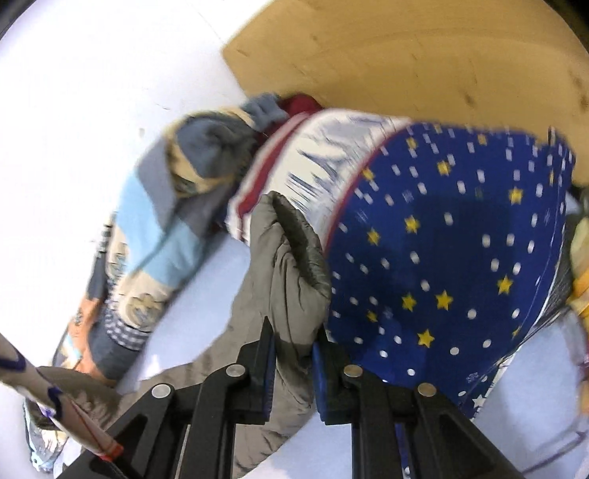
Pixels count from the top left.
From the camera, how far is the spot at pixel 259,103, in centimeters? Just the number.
50.9

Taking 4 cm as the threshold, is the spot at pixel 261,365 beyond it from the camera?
Yes

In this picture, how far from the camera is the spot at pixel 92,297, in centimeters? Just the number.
48.1

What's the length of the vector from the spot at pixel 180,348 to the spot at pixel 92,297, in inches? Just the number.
14.3

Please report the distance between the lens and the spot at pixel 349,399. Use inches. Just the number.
2.5

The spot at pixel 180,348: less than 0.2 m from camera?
No

